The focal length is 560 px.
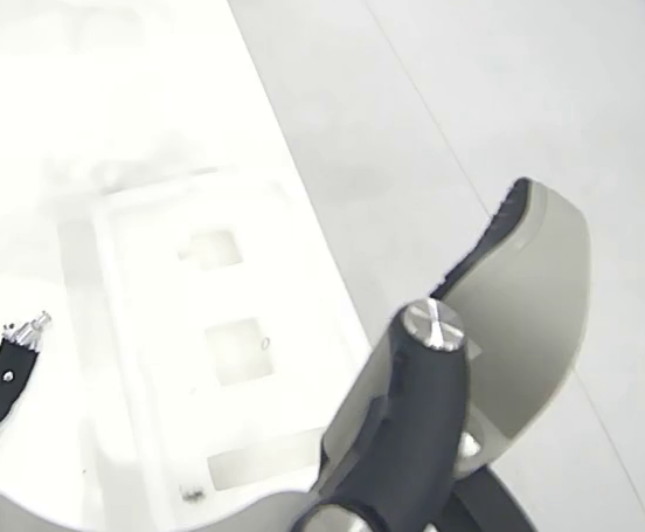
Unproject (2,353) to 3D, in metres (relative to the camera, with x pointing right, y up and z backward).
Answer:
(-0.259, -0.079, -0.432)

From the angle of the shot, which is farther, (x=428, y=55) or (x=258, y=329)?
(x=428, y=55)

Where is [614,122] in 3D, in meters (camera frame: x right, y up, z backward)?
(0.728, 0.369, -1.588)

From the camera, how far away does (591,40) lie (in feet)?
5.53

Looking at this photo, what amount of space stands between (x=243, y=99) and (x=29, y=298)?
30.4cm

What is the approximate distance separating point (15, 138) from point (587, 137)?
1.42 meters

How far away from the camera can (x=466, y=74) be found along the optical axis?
1527 millimetres

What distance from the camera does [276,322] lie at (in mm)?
493

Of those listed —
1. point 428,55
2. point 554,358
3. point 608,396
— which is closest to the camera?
point 554,358

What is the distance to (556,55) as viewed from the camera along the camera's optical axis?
5.342ft

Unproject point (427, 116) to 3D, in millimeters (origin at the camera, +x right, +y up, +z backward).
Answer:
(256, 366, -1444)

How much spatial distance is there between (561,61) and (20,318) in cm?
159.1

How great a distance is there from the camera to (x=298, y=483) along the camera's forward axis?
1.499ft

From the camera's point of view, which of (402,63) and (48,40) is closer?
(48,40)

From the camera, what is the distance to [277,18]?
144.5 centimetres

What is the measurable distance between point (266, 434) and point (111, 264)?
0.19 meters

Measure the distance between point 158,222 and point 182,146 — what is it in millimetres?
105

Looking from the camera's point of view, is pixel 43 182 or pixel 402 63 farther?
pixel 402 63

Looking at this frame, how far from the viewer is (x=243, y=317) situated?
0.49 m

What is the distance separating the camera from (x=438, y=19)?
157.8cm

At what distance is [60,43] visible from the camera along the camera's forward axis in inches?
21.89

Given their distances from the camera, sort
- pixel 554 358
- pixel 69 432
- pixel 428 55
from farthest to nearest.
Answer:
pixel 428 55, pixel 69 432, pixel 554 358

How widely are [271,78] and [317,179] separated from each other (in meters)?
0.29
